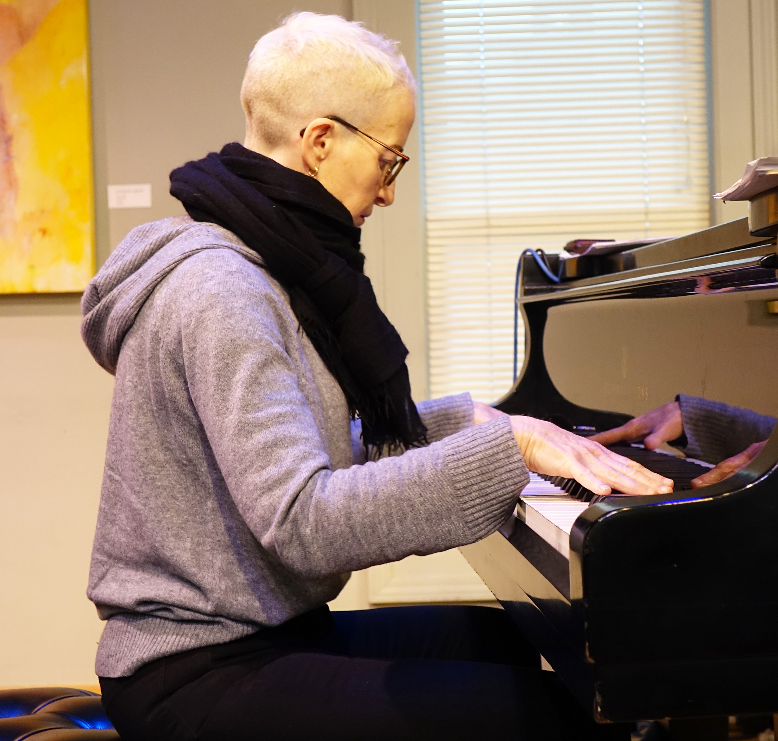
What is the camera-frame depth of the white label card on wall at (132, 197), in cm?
263.5
